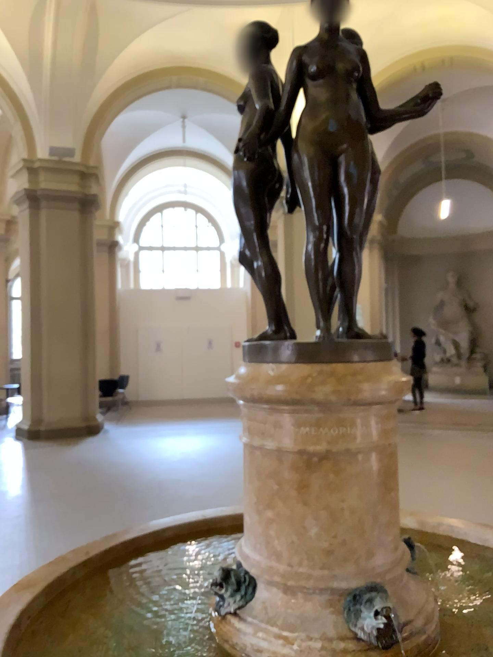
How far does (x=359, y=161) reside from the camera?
1465 millimetres

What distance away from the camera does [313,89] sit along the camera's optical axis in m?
1.47

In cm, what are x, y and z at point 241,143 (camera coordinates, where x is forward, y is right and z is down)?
(149, -2, -49)

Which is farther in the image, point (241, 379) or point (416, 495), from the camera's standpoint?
point (416, 495)

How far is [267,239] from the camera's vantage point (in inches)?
64.1

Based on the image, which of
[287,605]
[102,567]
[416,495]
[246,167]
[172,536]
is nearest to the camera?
[287,605]

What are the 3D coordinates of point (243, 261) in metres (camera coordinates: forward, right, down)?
(1.65, -0.01, -0.19)

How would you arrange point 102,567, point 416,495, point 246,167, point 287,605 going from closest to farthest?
point 287,605, point 246,167, point 102,567, point 416,495

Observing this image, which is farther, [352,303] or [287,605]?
[352,303]

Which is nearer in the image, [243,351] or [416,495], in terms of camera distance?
[243,351]

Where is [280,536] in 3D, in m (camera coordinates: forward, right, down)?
(1.44, 0.08, 0.55)

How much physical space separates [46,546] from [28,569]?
0.31 m

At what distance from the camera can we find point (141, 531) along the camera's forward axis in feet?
7.33

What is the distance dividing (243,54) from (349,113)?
1.39ft

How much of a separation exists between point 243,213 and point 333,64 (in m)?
0.46

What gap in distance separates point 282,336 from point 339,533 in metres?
0.57

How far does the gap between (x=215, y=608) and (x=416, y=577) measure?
58cm

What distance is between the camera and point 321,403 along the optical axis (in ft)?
4.58

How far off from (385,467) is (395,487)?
93mm

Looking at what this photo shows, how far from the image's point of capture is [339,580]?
4.60ft

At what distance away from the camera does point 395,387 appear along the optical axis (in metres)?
1.44

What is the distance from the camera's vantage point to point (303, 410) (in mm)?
1415

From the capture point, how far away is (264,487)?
1.47 meters
